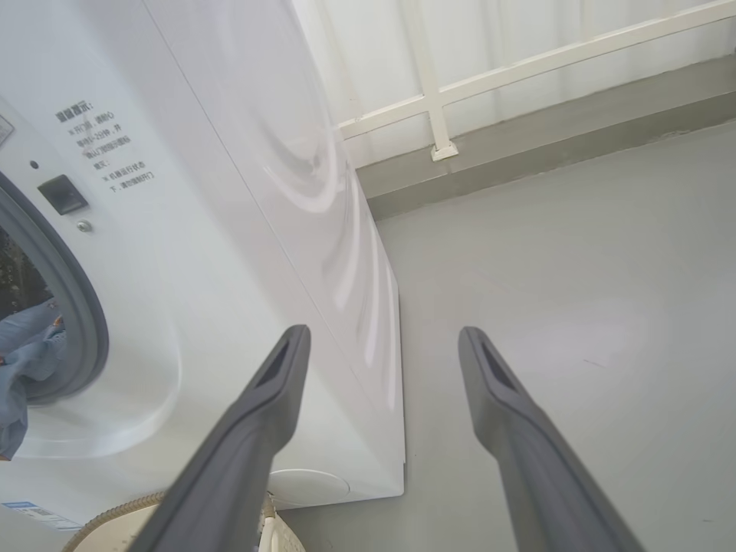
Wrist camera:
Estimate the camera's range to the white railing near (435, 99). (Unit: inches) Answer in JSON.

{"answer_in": 41.8}

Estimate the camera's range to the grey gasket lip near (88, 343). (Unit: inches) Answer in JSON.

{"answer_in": 12.6}

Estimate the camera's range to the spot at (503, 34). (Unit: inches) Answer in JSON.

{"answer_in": 39.8}

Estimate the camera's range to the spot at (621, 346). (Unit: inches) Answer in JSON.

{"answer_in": 21.1}

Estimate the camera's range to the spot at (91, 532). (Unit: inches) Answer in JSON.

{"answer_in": 16.7}

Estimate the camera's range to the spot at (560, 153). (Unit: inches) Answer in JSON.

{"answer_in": 38.5}

